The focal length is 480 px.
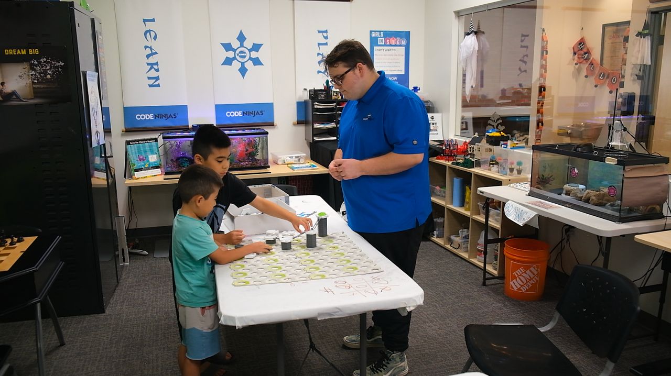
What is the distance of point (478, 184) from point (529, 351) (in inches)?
86.2

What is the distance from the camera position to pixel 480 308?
3236 millimetres

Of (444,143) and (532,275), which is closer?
(532,275)

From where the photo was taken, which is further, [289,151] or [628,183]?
[289,151]

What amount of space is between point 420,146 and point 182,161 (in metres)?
2.79

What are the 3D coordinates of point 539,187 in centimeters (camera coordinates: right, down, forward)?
(139, 0, 327)

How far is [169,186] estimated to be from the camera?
192 inches

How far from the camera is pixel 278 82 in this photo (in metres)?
5.00

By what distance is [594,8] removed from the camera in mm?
3348

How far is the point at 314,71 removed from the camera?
5.06m

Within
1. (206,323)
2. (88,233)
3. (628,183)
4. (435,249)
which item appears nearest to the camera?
(206,323)

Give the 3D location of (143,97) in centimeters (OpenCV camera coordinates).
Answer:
(-184, -87, 461)

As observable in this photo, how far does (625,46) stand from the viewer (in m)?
3.12

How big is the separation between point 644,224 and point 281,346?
6.94 feet

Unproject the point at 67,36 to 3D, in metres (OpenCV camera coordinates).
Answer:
(-1.64, -0.93, 2.94)

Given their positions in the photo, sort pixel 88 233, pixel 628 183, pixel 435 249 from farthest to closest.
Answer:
pixel 435 249, pixel 88 233, pixel 628 183

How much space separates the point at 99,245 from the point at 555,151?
10.2 feet

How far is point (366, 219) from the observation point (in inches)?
89.3

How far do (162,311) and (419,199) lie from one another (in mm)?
2040

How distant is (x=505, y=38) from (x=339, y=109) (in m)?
1.68

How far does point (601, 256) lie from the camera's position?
10.9 feet

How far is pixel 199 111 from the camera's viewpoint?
4812 mm

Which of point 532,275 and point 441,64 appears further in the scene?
point 441,64
